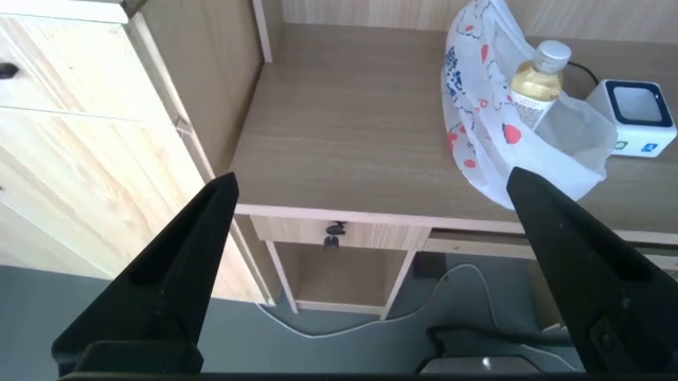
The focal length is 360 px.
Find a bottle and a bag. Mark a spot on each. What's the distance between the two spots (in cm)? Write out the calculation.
Bottle: pixel (537, 78), depth ≈ 43.3 cm
Bag: pixel (568, 141), depth ≈ 53.4 cm
Offset in the image plane ≈ 12.1 cm
Depth offset = 53.4 - 43.3 = 10.1 cm
Straight-line distance = √(offset in the image plane² + depth offset²) = √(12.1² + 10.1²) = 15.8 cm
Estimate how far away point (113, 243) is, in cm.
77.6
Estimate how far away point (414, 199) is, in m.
0.50
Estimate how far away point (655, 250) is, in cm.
54.7
